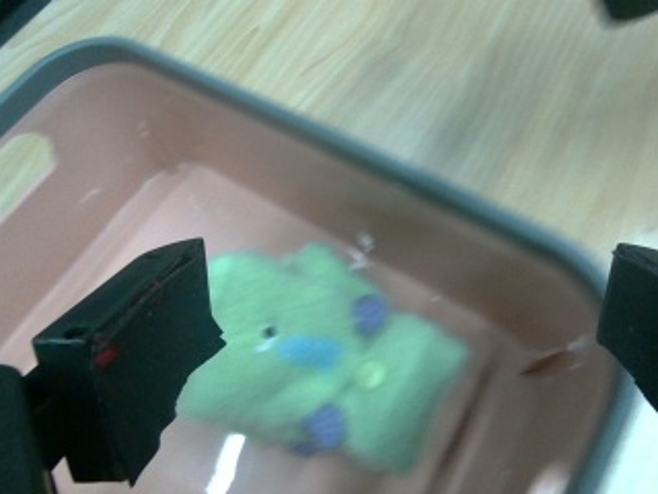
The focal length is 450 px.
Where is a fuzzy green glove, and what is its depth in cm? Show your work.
Pixel: (336, 369)
Endpoints: (293, 447), (351, 271)
Span in the image = sqrt((351 - 293)^2 + (447 - 271)^2) = 185 px
True span: about 7.3 cm
Distance = focal length * true span / span in the image = 450 * 7.3 / 185 = 17.8 cm
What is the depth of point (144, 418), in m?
0.072
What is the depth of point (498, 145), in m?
0.254
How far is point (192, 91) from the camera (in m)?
0.197
